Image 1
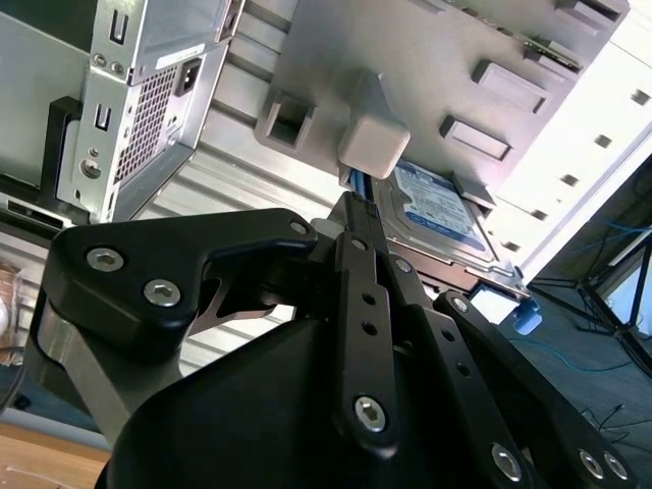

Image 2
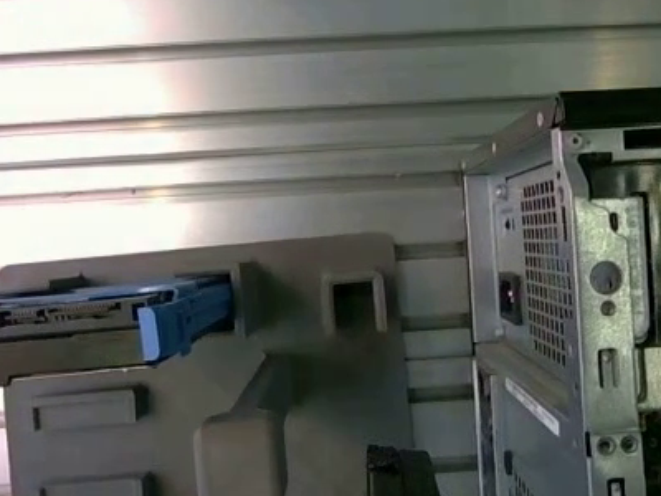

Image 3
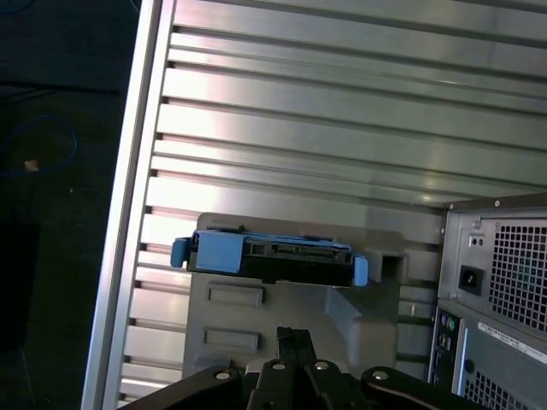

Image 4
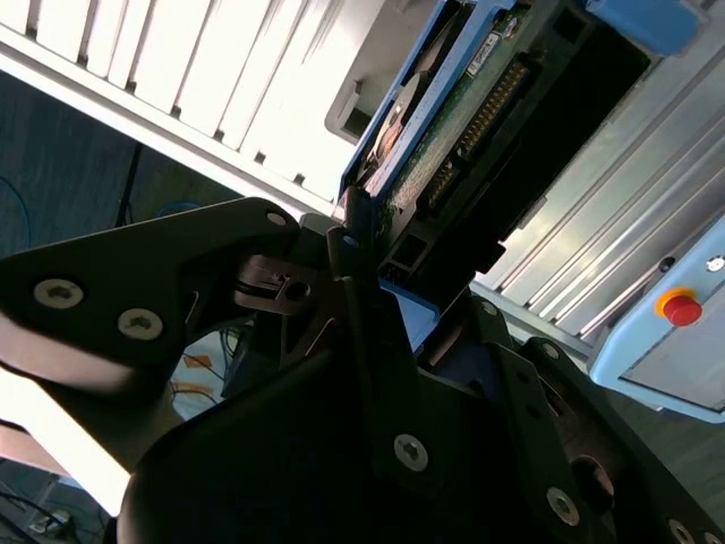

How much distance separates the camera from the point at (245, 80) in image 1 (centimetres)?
32.4
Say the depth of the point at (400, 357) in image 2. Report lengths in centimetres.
36.1
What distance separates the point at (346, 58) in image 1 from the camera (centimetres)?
30.8
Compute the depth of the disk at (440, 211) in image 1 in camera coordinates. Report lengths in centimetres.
27.7
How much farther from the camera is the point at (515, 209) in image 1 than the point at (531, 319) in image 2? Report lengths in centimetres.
8.4
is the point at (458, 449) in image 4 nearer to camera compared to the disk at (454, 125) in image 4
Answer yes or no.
yes
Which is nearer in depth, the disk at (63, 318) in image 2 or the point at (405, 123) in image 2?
disk at (63, 318) in image 2
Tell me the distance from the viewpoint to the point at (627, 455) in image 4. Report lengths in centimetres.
9.6
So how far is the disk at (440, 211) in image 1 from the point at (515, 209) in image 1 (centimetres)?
14.1
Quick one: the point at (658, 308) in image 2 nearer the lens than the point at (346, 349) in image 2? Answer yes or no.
yes
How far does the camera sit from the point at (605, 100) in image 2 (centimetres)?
19.3
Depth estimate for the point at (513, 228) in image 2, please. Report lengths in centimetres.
31.6
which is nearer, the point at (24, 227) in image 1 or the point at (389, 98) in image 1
point at (24, 227) in image 1
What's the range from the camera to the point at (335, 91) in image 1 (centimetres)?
32.1
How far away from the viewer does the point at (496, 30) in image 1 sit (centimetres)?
29.2
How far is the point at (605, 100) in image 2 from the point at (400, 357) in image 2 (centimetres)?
20.4
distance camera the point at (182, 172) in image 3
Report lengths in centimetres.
36.1
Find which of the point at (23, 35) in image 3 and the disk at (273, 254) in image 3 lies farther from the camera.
point at (23, 35) in image 3
